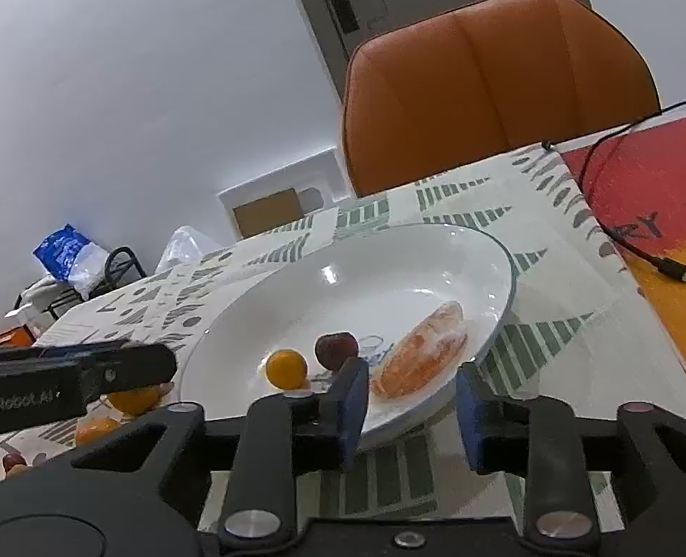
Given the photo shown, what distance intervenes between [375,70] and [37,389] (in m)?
0.692

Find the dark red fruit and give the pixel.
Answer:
(334,349)

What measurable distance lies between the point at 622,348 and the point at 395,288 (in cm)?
16.1

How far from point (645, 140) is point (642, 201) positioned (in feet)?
0.427

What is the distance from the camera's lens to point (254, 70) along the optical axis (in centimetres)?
164.9

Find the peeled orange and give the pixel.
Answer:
(424, 349)

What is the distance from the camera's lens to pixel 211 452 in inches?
3.63

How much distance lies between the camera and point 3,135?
1836 millimetres

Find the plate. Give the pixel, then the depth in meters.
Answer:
[252,329], 0.360 meters

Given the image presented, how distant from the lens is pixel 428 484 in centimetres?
22.0

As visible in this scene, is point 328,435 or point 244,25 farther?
point 244,25

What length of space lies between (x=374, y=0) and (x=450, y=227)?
4.710 ft

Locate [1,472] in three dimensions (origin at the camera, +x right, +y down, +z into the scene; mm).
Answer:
(-298, 169, 364)

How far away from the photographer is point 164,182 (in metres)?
1.865

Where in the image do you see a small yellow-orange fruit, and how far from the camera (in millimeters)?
[285, 369], 306 millimeters

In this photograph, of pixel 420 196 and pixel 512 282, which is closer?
pixel 512 282

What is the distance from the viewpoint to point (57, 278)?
1.853 metres

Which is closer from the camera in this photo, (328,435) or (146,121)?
(328,435)

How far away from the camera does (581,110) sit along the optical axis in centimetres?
70.9

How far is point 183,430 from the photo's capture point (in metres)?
0.085

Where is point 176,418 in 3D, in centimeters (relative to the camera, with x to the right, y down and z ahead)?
(-3.0, 2.5, 8.9)
